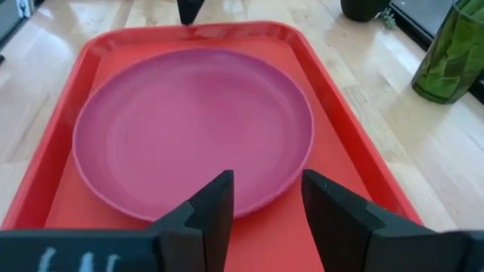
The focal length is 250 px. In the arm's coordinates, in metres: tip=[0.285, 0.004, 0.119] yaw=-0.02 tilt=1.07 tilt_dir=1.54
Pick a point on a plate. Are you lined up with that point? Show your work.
Plate: pixel (200, 112)
Going straight down, the gripper lands at: (253, 258)
Gap right in the image ≈ -0.062 m
Gap up in the image ≈ 0.168 m
Image right, in the arm's axes = (cos(yaw), sin(yaw)) = (cos(-0.02), sin(-0.02)) = (1.000, -0.020)
Image up, in the arm's axes = (-sin(yaw), cos(yaw)) = (0.020, 1.000)
Move = gap right × image right + gap up × image up = -0.062 × (1.000, -0.020) + 0.168 × (0.020, 1.000) = (-0.059, 0.169) m
New position = tip + move = (0.285, 0.004) + (-0.059, 0.169) = (0.226, 0.173) m
Length of the move = √((-0.059)² + 0.169²) = 0.179 m
Lined up (within 0.02 m)? 0.179 ≥ 0.02, so no
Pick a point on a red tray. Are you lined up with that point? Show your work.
Red tray: pixel (271, 246)
Going straight down, the gripper lands at: (253, 258)
Gap right in the image ≈ 0.016 m
Gap up in the image ≈ 0.009 m
Image right, in the arm's axes = (cos(yaw), sin(yaw)) = (cos(-0.02), sin(-0.02)) = (1.000, -0.020)
Image up, in the arm's axes = (-sin(yaw), cos(yaw)) = (0.020, 1.000)
Move = gap right × image right + gap up × image up = 0.016 × (1.000, -0.020) + 0.009 × (0.020, 1.000) = (0.016, 0.009) m
New position = tip + move = (0.285, 0.004) + (0.016, 0.009) = (0.301, 0.013) m
Length of the move = √(0.016² + 0.009²) = 0.018 m
Lined up (within 0.02 m)? 0.018 < 0.02, so yes
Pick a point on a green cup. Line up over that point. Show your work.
Green cup: pixel (451, 67)
Going straight down, the gripper lands at: (253, 258)
Gap right in the image ≈ 0.258 m
Gap up in the image ≈ 0.214 m
Image right, in the arm's axes = (cos(yaw), sin(yaw)) = (cos(-0.02), sin(-0.02)) = (1.000, -0.020)
Image up, in the arm's axes = (-sin(yaw), cos(yaw)) = (0.020, 1.000)
Move = gap right × image right + gap up × image up = 0.258 × (1.000, -0.020) + 0.214 × (0.020, 1.000) = (0.262, 0.209) m
New position = tip + move = (0.285, 0.004) + (0.262, 0.209) = (0.547, 0.213) m
Length of the move = √(0.262² + 0.209²) = 0.335 m
Lined up already (within 0.02 m)? 0.335 ≥ 0.02, so no
